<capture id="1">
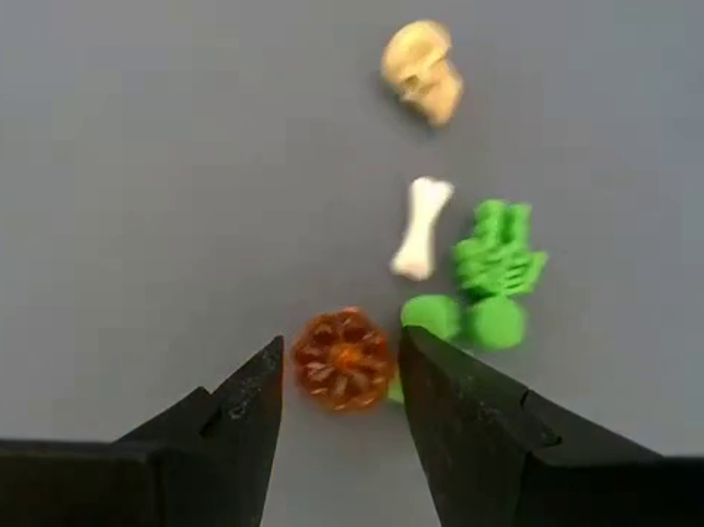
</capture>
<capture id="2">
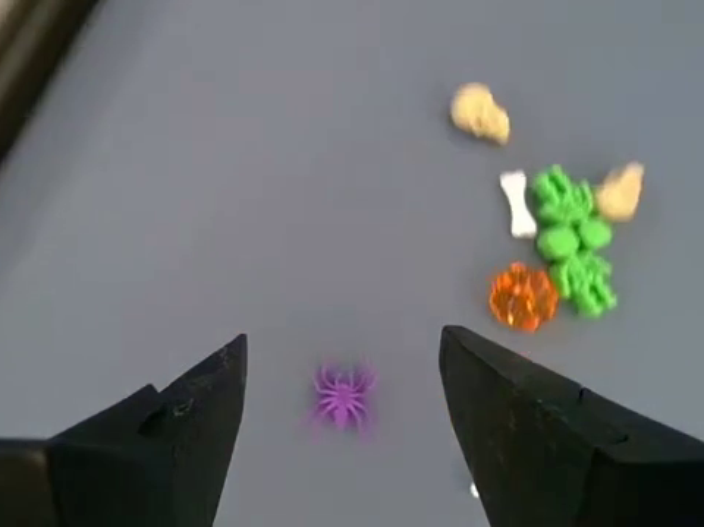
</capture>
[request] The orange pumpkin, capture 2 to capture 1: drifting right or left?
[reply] left
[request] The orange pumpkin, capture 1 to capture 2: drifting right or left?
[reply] right
